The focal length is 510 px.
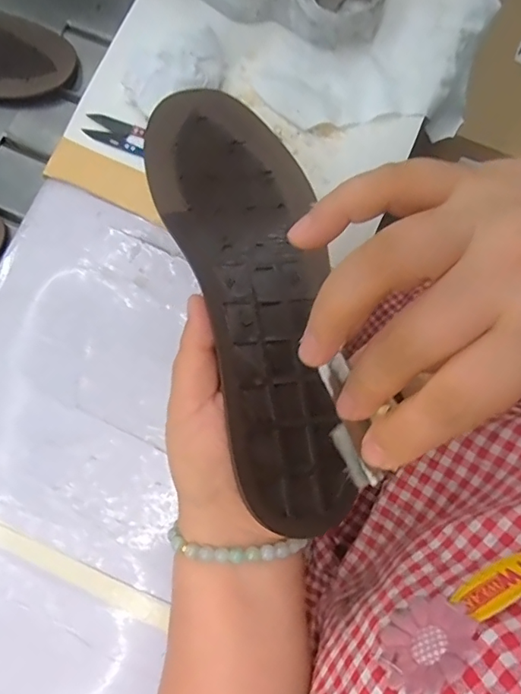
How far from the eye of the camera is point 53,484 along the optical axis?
0.35 meters

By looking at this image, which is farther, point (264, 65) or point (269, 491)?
point (264, 65)

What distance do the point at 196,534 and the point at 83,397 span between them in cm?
17.0

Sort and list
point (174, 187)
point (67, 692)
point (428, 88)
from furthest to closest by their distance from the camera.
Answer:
point (428, 88), point (67, 692), point (174, 187)

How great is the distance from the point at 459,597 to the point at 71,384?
0.935 feet

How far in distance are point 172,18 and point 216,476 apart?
37.3cm

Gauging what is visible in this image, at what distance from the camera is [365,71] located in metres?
0.40

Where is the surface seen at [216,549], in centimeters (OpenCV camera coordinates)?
(-2.0, 9.5, 23.7)

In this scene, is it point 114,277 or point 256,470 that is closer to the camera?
point 256,470

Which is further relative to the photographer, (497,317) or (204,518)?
(204,518)

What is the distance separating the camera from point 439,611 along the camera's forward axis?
0.20 meters

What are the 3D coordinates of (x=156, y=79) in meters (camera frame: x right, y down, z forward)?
(-0.078, -0.203, 0.383)

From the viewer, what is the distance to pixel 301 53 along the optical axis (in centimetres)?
40.6

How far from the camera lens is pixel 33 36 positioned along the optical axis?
0.47 meters

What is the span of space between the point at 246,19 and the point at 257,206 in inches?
8.83

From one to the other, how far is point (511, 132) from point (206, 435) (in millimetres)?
866

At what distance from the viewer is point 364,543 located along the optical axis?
289mm

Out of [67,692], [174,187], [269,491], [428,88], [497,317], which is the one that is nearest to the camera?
[497,317]

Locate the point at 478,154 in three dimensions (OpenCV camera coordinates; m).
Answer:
(0.249, -0.220, 0.578)

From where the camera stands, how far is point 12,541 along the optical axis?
0.35 m

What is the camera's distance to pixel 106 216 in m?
0.39

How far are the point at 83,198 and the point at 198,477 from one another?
0.26 metres

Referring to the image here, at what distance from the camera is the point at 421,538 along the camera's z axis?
241mm
